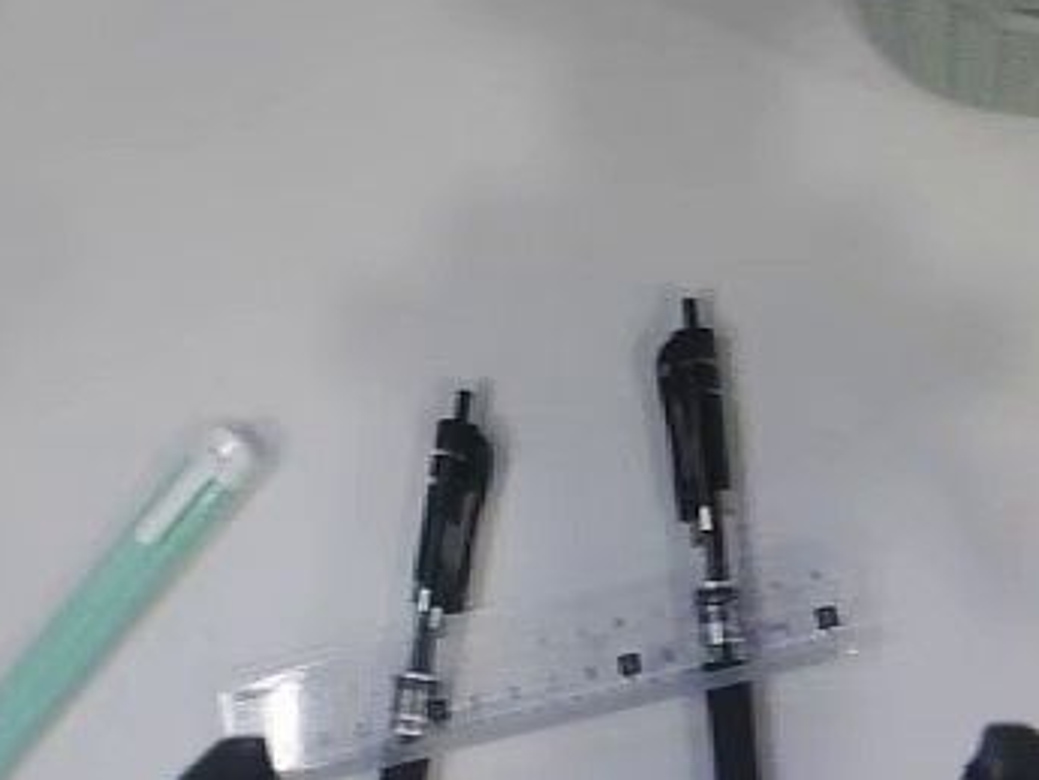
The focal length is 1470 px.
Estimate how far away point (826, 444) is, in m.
0.38
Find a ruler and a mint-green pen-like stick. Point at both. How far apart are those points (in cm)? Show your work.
Ruler: pixel (621, 648), depth ≈ 36.4 cm
Mint-green pen-like stick: pixel (179, 519), depth ≈ 38.8 cm
Offset in the image plane ≈ 12.0 cm
Depth offset = 38.8 - 36.4 = 2.4 cm
Distance = sqrt(offset in the image plane^2 + depth offset^2) = sqrt(12.0^2 + 2.4^2) = 12.2 cm
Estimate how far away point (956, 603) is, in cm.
36.3
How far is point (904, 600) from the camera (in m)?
0.36
